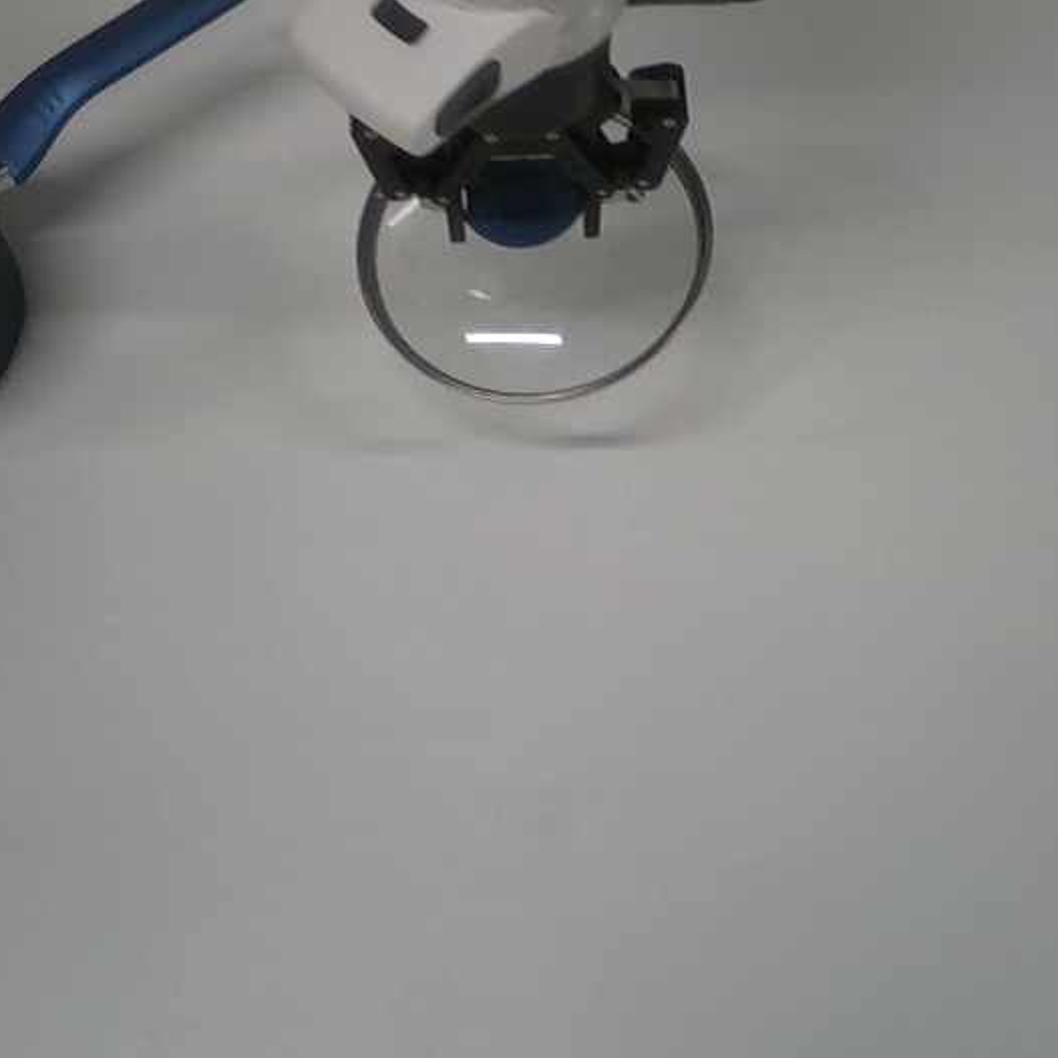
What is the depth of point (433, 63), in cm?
61.1
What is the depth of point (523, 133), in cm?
69.3
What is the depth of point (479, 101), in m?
0.630
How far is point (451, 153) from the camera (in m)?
0.762
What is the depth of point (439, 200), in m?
0.781
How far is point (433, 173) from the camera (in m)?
0.778
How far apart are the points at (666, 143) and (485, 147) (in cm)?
7.7
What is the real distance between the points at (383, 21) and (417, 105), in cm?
3.3
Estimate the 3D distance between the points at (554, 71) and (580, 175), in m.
0.105
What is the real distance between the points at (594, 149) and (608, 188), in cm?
2.2
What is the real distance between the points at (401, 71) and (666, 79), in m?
0.160
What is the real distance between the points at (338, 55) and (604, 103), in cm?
14.1
